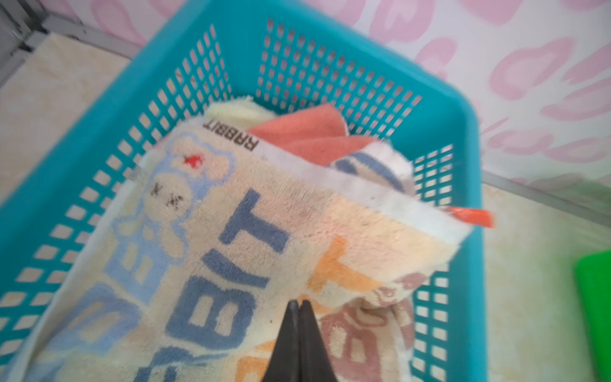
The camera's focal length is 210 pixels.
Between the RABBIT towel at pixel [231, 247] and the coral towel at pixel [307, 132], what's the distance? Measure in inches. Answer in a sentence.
The estimated distance from the coral towel at pixel [307, 132] to the RABBIT towel at pixel [231, 247] is 4.5 inches.
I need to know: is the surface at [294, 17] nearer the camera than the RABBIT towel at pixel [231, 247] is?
no
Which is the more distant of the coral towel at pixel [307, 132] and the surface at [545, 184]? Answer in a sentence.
When the coral towel at pixel [307, 132] and the surface at [545, 184] are compared by camera distance, the farther is the surface at [545, 184].
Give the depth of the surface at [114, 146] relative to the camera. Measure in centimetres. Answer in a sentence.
In this image, the depth of the surface at [114, 146] is roughly 12.8 centimetres.
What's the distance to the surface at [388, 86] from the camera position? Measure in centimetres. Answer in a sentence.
The surface at [388, 86] appears at a camera distance of 21.4 centimetres.
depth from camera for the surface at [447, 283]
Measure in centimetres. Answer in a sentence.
In this image, the depth of the surface at [447, 283] is roughly 15.1 centimetres.
